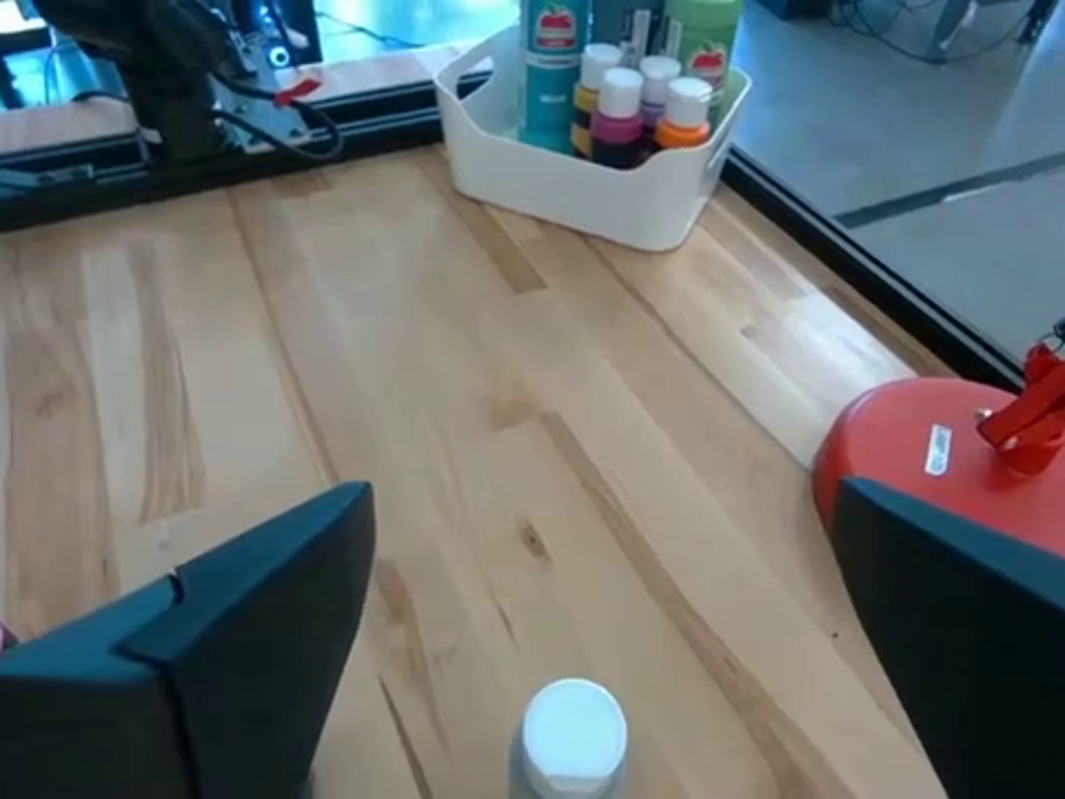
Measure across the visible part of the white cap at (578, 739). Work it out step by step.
Physical size ≈ 2.6 cm
Edges: (522, 739), (626, 739)
Size in the image = 626 - 522 = 104 px
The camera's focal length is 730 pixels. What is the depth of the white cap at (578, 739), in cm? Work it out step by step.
Depth = focal length * physical size / size in the image = 730 * 2.6 / 104 = 18.2 cm
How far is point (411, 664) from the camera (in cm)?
29.3
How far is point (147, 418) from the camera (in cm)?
37.5
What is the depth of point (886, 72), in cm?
281.2
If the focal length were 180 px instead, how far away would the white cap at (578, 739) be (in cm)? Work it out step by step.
Depth = focal length * physical size / size in the image = 180 * 2.6 / 104 = 4.5 cm
